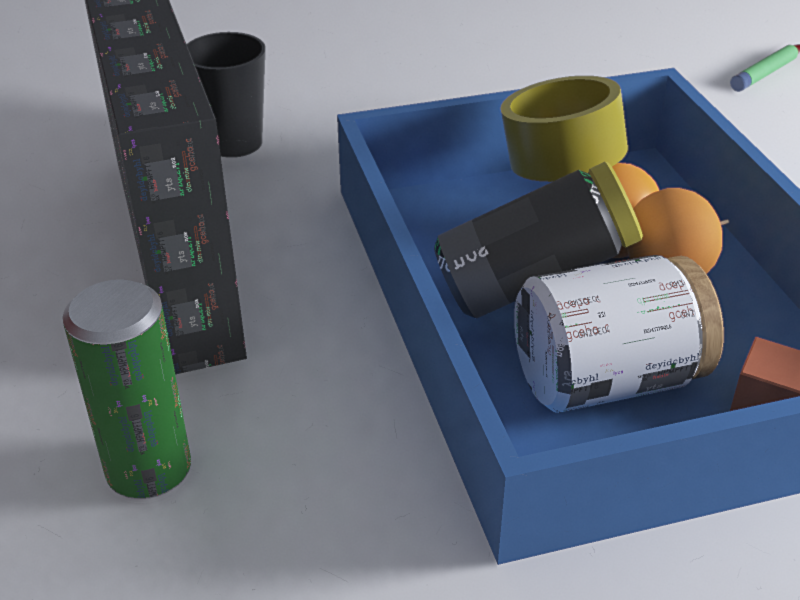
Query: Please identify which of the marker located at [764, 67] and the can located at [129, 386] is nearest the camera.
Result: can
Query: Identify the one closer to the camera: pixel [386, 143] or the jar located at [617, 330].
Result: jar located at [617, 330]
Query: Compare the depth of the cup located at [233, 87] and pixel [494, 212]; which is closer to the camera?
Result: pixel [494, 212]
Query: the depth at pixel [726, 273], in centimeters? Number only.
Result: 80.5
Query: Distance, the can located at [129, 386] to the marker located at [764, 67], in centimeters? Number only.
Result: 74.4
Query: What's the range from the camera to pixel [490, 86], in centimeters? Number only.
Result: 104.5
